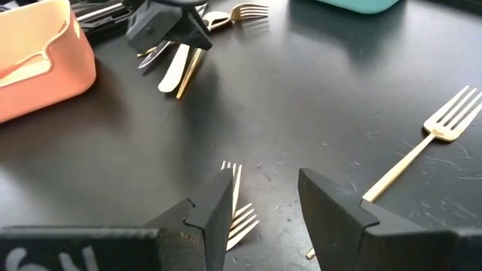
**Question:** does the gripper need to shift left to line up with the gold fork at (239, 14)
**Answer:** Yep

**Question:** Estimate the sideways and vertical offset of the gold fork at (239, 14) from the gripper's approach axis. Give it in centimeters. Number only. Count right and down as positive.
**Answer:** -1.9, -10.2

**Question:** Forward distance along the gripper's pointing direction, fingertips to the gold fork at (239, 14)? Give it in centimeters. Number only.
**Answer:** 34.4

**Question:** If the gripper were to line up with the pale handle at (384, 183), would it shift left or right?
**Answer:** right

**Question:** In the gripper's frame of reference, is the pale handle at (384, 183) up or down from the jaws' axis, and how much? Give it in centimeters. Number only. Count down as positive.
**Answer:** 5.0

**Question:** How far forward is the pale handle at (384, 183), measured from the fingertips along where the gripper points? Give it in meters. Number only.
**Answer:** 0.077

